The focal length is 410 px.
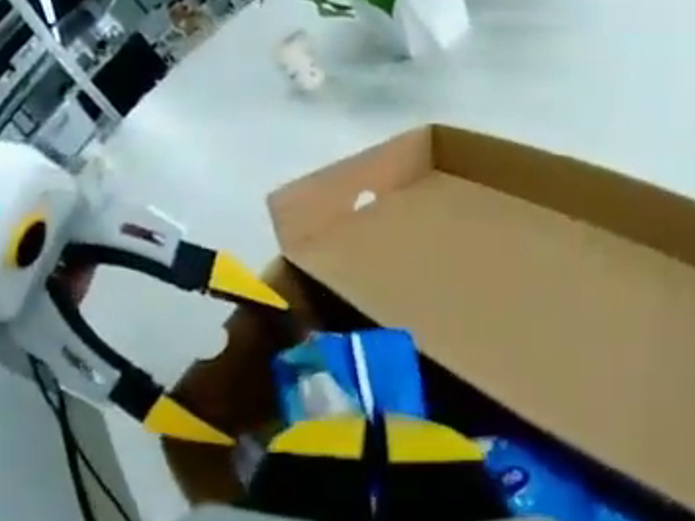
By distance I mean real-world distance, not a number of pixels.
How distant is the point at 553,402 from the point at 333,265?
0.144 metres

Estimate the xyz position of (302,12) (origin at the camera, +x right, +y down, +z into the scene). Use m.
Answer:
(-0.126, -0.628, 0.914)

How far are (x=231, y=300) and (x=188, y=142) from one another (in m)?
0.626

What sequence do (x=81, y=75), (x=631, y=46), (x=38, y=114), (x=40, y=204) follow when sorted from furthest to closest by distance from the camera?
(x=38, y=114) → (x=81, y=75) → (x=631, y=46) → (x=40, y=204)

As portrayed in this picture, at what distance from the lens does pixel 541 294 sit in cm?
19.9

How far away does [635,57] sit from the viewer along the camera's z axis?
12.37 inches

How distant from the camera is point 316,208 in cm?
27.6

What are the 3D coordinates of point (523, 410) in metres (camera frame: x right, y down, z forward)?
(0.068, 0.061, 0.144)

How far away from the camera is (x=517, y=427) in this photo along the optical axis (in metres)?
0.177

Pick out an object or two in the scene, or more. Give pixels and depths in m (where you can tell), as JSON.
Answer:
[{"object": "lid", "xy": [613, 304], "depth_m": 0.182}, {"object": "pack", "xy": [349, 392]}]

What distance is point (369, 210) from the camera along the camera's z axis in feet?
0.962

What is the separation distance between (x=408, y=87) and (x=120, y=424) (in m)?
0.531

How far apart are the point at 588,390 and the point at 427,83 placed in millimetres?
413

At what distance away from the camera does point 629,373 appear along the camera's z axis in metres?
0.145

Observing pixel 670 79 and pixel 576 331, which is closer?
pixel 576 331

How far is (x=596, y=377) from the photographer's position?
149mm

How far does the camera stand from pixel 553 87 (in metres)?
0.352

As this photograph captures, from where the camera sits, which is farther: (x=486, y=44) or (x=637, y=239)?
(x=486, y=44)
